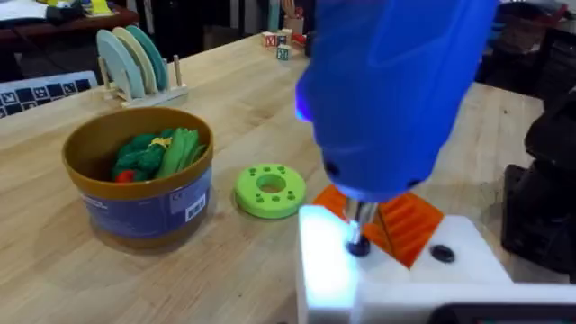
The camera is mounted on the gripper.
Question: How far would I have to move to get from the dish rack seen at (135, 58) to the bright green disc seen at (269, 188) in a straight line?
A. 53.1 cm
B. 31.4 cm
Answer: B

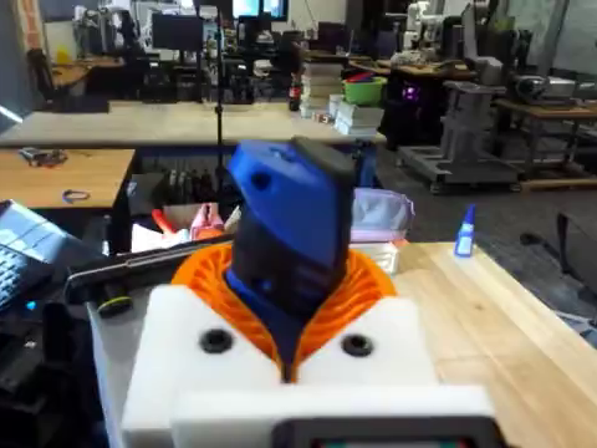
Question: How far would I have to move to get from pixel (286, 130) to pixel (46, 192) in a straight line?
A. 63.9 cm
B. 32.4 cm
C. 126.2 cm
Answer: C

